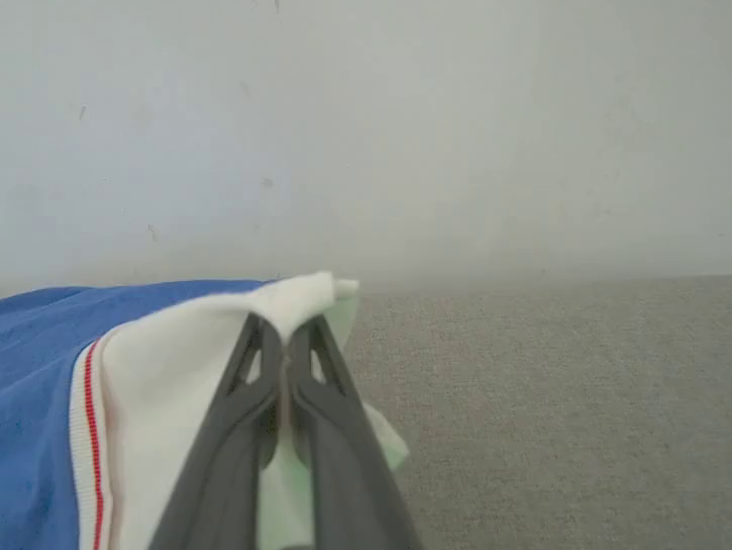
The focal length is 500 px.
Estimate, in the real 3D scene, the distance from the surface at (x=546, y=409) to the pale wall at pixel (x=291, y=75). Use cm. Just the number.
29.8
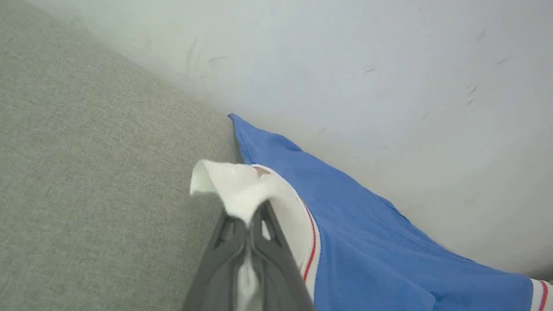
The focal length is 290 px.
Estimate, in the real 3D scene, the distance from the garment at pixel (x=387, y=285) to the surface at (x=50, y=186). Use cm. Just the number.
25.5
